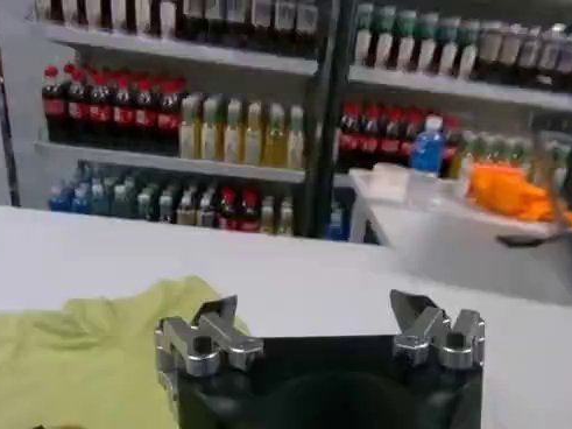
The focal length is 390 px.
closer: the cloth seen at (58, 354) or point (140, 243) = the cloth seen at (58, 354)
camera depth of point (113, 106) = 1.28 meters
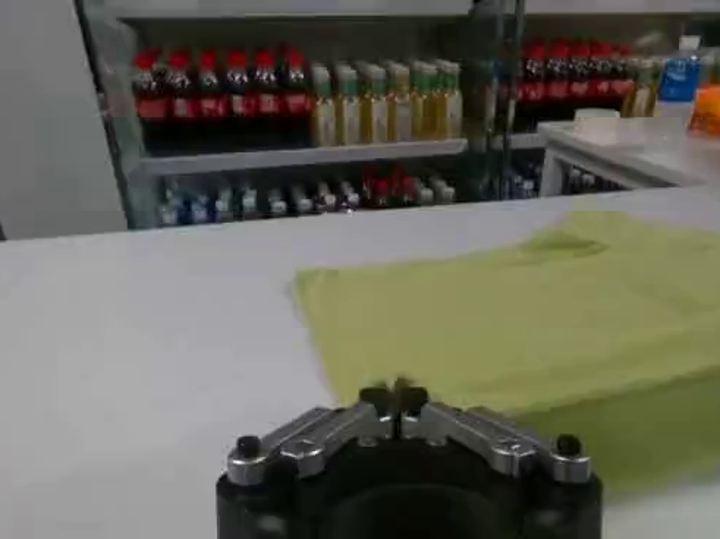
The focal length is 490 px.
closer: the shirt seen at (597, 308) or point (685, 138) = the shirt seen at (597, 308)
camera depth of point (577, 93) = 1.42 meters
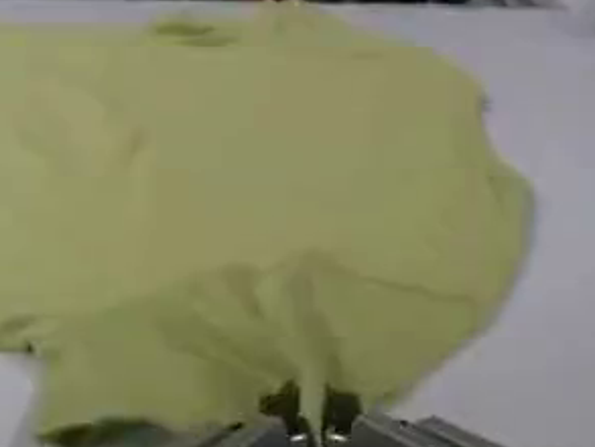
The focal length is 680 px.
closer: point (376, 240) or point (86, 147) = point (376, 240)
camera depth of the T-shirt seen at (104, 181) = 0.38 meters
